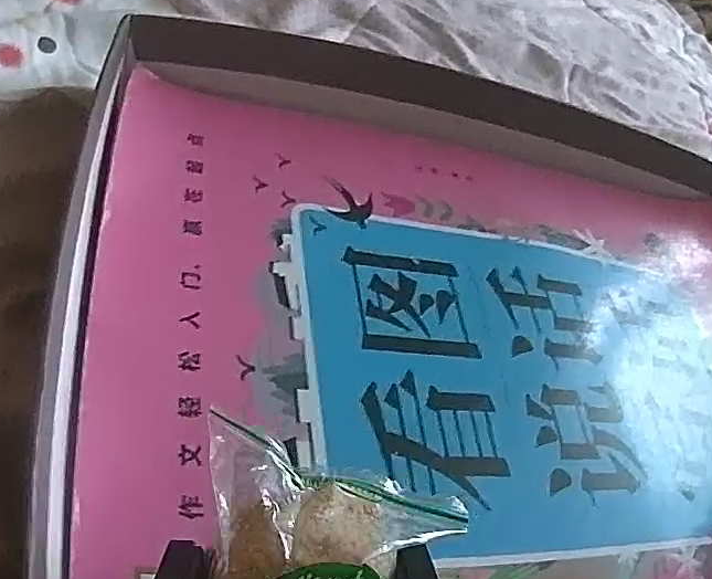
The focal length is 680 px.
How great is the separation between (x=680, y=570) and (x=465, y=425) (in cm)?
8.1

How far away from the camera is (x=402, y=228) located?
224mm

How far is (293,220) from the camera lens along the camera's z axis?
0.21 meters

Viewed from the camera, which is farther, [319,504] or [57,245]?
[57,245]

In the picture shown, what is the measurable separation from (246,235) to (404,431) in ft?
0.24

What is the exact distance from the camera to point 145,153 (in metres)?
0.20

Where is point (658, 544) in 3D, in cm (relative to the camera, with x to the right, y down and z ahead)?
(9.1, 7.2, 17.7)

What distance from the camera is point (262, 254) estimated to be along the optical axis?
0.642ft

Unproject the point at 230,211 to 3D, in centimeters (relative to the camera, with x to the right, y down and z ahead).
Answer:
(-3.7, -2.4, 20.1)

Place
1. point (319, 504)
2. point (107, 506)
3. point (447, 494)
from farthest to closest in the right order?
point (447, 494)
point (107, 506)
point (319, 504)

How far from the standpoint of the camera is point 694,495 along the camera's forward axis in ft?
0.64

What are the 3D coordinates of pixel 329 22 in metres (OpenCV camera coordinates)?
(-0.011, -0.134, 0.324)

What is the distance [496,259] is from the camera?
0.23 metres

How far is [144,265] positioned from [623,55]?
1.424 ft

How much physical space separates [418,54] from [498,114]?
3.67 inches

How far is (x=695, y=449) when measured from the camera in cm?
20.8

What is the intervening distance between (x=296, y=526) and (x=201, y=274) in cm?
9.4

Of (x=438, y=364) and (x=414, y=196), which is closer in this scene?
(x=438, y=364)

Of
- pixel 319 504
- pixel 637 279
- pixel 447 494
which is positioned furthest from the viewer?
pixel 637 279

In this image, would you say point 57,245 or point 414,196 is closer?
point 57,245

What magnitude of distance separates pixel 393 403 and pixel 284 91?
12.4cm

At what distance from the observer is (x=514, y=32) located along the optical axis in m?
0.42

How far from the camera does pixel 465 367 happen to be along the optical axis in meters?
0.20
